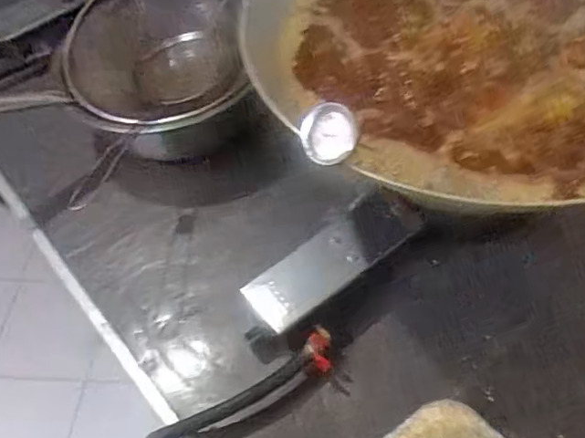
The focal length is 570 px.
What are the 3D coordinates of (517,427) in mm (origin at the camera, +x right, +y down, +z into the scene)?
(268, 248, 653)

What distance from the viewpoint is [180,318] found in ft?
2.52

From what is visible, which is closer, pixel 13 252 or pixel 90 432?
pixel 90 432

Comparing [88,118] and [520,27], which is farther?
[88,118]

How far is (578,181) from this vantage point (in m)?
0.53

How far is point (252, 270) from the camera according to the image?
77.2cm

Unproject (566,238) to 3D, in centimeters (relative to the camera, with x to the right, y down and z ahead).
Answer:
(34.4, 2.5, 69.4)

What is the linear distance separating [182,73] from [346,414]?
59.0 centimetres

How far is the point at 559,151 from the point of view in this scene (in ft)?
1.79

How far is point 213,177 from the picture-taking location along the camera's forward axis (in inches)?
34.22

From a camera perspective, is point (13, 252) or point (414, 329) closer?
point (414, 329)

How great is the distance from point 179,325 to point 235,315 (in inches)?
3.39

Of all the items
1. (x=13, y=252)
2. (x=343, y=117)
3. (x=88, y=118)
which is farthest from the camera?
(x=13, y=252)

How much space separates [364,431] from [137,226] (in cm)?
44.1

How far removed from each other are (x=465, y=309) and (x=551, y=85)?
28.2cm

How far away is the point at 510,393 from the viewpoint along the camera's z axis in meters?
0.67

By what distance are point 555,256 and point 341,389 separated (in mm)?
316

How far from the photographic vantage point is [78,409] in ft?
5.13

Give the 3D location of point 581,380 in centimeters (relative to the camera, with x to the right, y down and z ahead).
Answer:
(34.8, 19.5, 65.6)

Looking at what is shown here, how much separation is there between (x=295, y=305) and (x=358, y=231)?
0.13m

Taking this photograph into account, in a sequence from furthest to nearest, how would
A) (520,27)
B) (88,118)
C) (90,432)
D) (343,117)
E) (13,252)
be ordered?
1. (13,252)
2. (90,432)
3. (88,118)
4. (520,27)
5. (343,117)

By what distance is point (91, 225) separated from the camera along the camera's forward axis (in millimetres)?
868

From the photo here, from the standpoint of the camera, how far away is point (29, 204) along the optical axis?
3.086 feet
